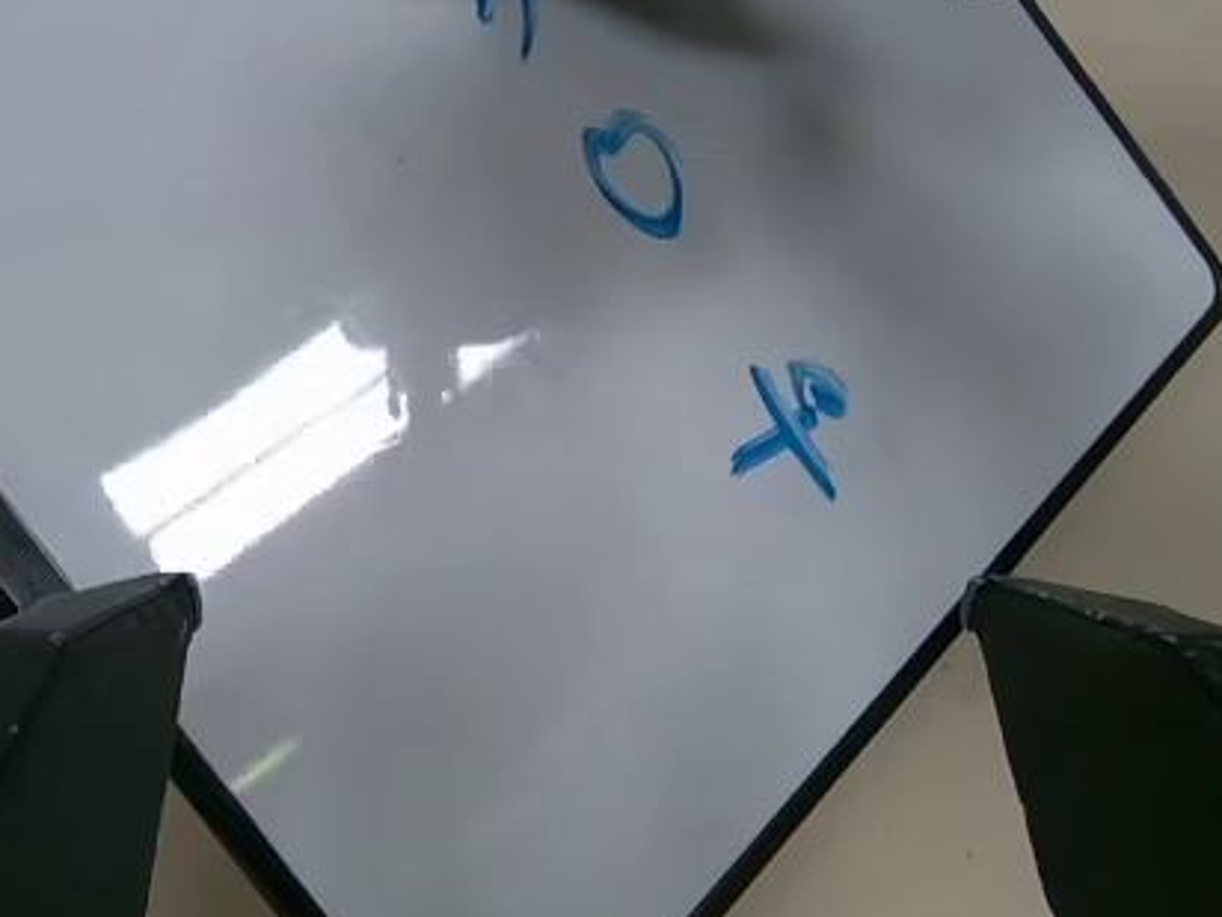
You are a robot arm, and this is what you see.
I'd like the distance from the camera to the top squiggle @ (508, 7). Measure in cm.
roughly 21.4 cm
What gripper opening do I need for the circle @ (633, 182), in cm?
roughly 2.6 cm
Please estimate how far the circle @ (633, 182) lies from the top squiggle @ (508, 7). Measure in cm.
roughly 3.9 cm
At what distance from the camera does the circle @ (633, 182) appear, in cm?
roughly 21.6 cm
